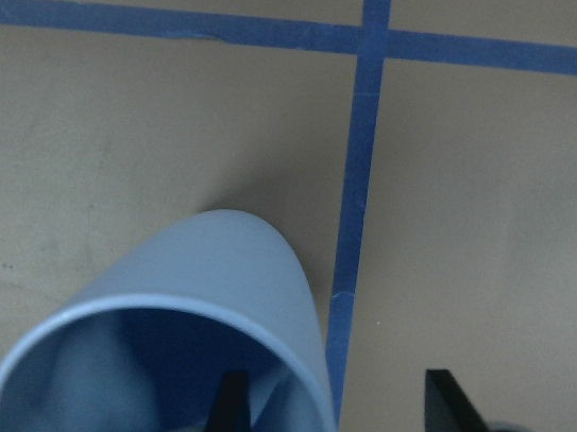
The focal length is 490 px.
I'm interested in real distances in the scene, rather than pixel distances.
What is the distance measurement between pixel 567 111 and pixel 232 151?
0.421 feet

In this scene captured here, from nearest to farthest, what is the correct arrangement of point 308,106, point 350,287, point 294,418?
point 294,418, point 308,106, point 350,287

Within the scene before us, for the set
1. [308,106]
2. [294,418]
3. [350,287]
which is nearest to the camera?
[294,418]

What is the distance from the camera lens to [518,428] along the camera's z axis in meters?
0.23

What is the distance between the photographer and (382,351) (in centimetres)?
21.7

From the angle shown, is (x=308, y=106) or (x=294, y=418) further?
(x=308, y=106)

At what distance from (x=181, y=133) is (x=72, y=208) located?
0.06m

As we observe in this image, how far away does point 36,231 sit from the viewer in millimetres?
207

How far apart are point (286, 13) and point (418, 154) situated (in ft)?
0.24

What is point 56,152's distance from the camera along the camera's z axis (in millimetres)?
197

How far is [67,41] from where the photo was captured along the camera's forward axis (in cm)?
18.5

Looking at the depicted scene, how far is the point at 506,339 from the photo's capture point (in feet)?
0.70

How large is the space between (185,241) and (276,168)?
6.8 centimetres

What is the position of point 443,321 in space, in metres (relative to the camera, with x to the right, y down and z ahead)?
(0.067, 0.045, 0.211)

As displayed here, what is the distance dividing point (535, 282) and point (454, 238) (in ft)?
0.13

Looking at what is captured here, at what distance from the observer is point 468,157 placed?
0.624 feet

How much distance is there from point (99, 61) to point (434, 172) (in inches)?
5.28

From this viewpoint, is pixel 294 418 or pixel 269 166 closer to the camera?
pixel 294 418

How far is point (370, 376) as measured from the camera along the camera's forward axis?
0.22 m

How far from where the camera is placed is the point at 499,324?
0.690ft

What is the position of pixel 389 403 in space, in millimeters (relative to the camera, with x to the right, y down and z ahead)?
(46, 86, 224)

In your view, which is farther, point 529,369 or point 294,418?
point 529,369

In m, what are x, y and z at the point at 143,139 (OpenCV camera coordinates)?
(-0.056, -0.030, 0.194)
